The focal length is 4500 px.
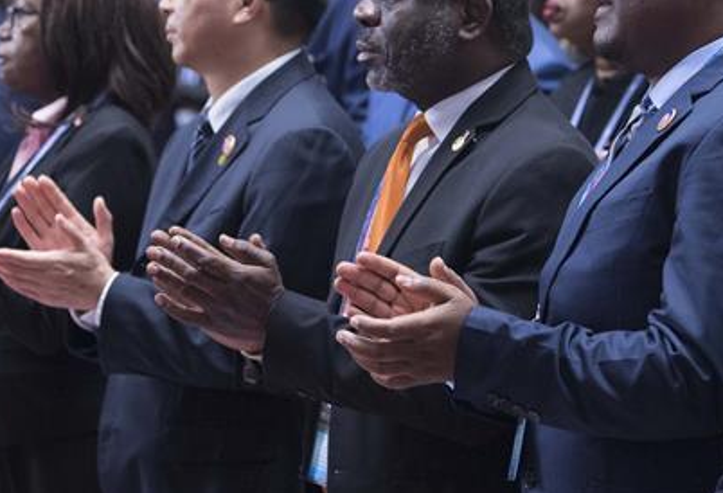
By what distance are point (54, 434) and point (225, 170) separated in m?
1.01

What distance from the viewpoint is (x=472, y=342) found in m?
5.47

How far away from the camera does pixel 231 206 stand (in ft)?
23.8

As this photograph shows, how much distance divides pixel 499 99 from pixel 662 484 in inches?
44.4

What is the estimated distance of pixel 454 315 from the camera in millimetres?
5502

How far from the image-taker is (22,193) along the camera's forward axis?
23.3 feet

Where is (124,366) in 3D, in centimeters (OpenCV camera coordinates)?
(-37, 19, 706)

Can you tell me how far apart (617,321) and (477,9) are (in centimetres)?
110

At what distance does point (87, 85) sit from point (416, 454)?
2.03 meters

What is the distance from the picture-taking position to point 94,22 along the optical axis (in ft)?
27.3

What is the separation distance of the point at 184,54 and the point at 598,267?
2085 mm

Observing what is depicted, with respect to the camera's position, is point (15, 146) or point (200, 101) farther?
point (200, 101)

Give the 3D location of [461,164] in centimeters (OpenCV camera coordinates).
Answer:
(14, -12, 652)

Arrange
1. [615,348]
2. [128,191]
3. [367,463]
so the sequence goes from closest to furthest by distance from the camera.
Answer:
[615,348]
[367,463]
[128,191]

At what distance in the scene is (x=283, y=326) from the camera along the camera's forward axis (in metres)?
6.20

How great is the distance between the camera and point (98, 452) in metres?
7.84

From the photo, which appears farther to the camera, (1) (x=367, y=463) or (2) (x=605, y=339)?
(1) (x=367, y=463)

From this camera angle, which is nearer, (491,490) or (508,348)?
(508,348)

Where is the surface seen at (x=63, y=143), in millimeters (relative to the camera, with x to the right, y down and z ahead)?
(-542, -188, 8200)

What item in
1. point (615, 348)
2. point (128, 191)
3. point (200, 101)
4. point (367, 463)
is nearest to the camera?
point (615, 348)

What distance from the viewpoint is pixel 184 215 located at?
738 centimetres

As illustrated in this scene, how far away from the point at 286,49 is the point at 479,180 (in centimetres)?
143

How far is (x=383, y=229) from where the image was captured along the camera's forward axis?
6622 millimetres
